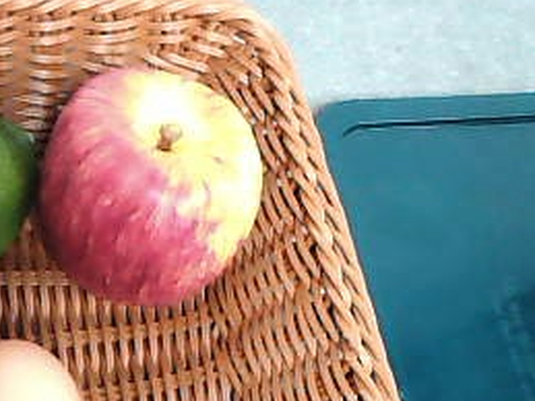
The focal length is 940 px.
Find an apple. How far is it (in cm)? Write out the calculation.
Position in the image: (149, 203)
Edge pixels: (112, 297), (185, 80)
Apparent size = √((185 − 112)² + (297 − 80)²) = 229 px
Actual size ≈ 7.4 cm
Depth = focal length × actual size ÷ apparent size = 940 × 7.4 ÷ 229 = 30.4 cm
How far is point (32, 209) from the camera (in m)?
0.33
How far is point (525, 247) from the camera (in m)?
0.41
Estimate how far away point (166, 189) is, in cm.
27.7
